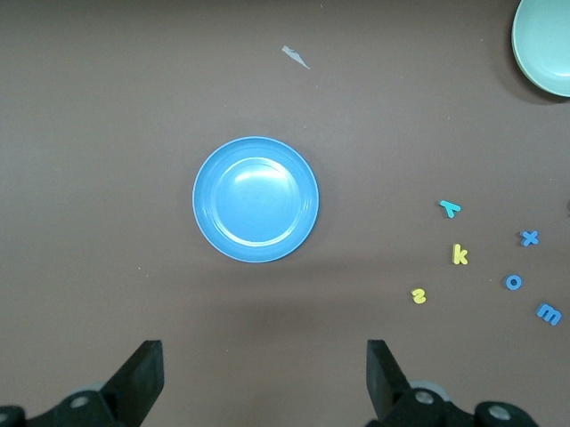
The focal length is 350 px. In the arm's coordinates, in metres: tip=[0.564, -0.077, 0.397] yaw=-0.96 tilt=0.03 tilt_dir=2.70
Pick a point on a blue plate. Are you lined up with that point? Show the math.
Blue plate: pixel (256, 191)
Spot straight below the gripper: (288, 230)
Error right in the image ≈ -0.051 m
Error up in the image ≈ 0.063 m
Image right, in the arm's axes = (cos(yaw), sin(yaw)) = (cos(-0.96), sin(-0.96)) = (0.574, -0.819)
Image up, in the arm's axes = (-sin(yaw), cos(yaw)) = (0.819, 0.574)
Move = error right × image right + error up × image up = -0.051 × (0.574, -0.819) + 0.063 × (0.819, 0.574) = (0.022, 0.078) m
Goal = tip + move = (0.564, -0.077) + (0.022, 0.078) = (0.586, 0.001) m
Length of the move = √(0.022² + 0.078²) = 0.081 m
Lined up (within 0.02 m)? 0.081 ≥ 0.02, so no
